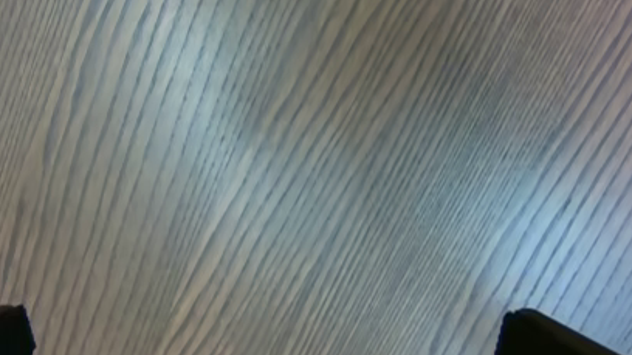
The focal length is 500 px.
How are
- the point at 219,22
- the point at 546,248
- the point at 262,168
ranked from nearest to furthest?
the point at 219,22
the point at 262,168
the point at 546,248

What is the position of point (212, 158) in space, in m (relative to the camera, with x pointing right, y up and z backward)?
(-0.065, 0.012, -0.310)

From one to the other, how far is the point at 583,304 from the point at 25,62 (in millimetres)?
386

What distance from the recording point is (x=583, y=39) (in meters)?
0.304

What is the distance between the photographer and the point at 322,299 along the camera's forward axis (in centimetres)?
33.8

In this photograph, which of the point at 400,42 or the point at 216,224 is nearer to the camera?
the point at 400,42

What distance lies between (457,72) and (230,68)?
0.136 meters

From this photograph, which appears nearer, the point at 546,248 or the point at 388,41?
the point at 388,41

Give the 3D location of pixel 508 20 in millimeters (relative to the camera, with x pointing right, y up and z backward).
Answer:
(111, 91, -299)

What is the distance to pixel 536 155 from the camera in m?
0.321

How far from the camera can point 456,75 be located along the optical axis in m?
0.305

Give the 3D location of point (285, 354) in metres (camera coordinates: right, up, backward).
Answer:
(-0.021, -0.119, -0.347)

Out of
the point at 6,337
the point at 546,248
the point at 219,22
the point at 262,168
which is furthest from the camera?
the point at 546,248

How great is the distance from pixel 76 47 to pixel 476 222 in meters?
0.270

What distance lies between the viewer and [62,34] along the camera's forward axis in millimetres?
286

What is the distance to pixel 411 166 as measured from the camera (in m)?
0.318

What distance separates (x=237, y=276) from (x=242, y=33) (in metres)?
0.156

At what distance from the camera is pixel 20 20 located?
0.282 metres

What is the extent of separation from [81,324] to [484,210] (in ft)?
0.909

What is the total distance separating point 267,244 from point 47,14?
0.644 ft

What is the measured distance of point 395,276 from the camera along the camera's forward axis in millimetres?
336

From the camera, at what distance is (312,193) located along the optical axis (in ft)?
1.046
